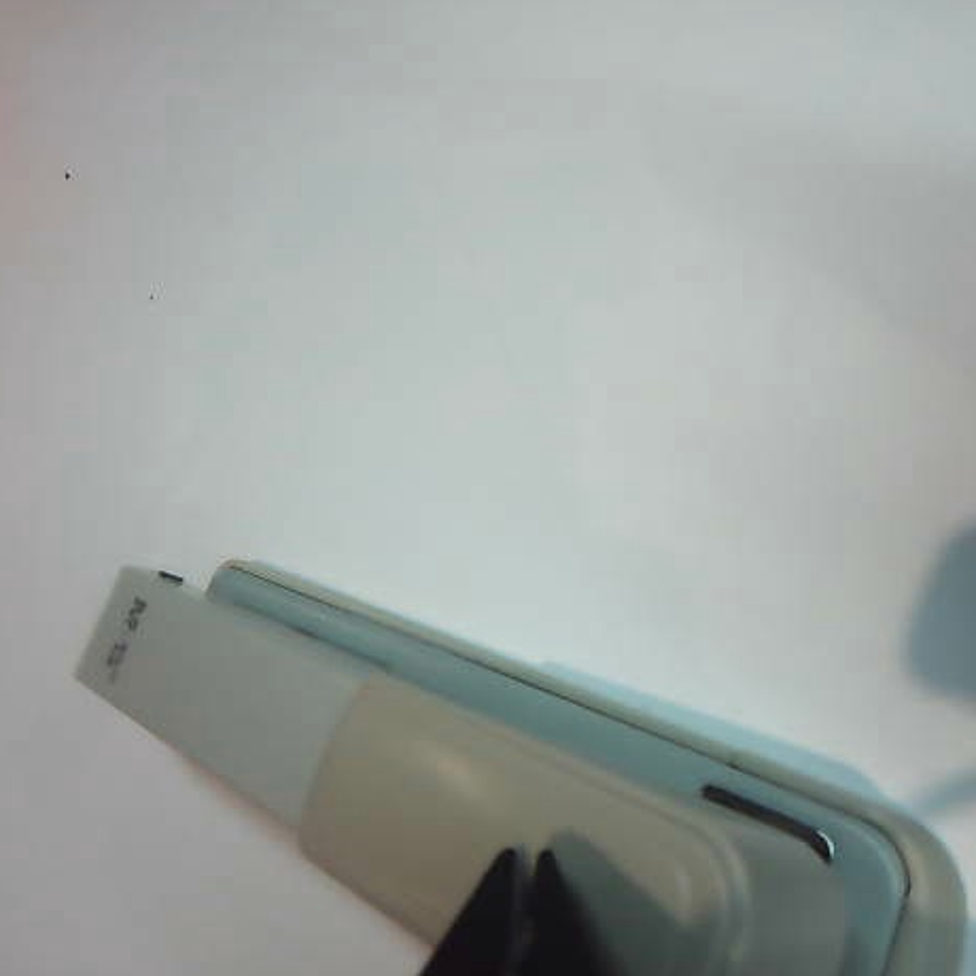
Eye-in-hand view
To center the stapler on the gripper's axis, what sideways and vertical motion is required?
For a straight-on approach to the stapler, shift the end effector 0.7 inches to the right and 0.0 inches down.

